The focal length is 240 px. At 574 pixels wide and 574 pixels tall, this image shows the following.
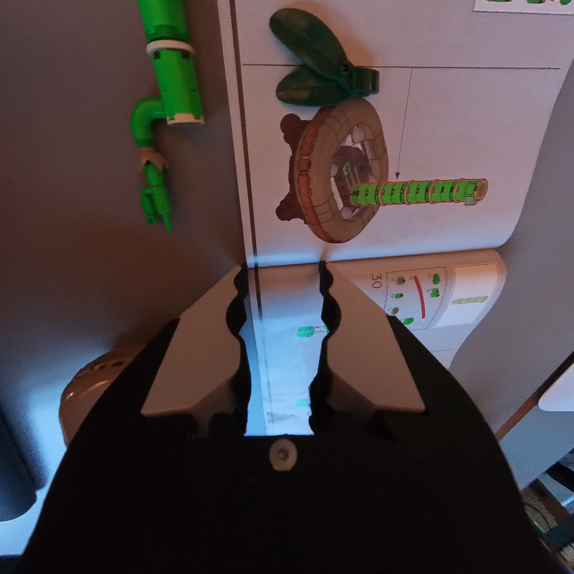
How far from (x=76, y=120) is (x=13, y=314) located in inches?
4.82

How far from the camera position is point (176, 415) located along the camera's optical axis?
2.43 inches

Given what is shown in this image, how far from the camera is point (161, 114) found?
10.6cm

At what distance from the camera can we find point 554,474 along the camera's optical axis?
1588 millimetres

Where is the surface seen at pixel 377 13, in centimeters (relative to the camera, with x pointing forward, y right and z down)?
(10.6, 4.0, -12.0)

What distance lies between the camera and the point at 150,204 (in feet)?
0.40

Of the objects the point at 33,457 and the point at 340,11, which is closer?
the point at 340,11

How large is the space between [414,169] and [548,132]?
81 millimetres

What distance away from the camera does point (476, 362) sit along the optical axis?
23.2cm

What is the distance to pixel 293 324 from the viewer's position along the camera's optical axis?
0.17m

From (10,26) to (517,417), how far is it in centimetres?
51.2

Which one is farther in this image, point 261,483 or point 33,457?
point 33,457

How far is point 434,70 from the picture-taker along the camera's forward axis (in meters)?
0.12

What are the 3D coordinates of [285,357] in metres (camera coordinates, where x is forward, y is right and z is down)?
(0.190, -0.001, 0.056)

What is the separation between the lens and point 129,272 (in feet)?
0.48

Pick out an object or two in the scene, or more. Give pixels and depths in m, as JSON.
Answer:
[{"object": "open instruction booklet", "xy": [450, 124], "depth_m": 0.130}, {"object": "bright green bamboo stalk", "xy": [171, 78], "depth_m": 0.095}]

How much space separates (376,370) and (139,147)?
5.61 inches
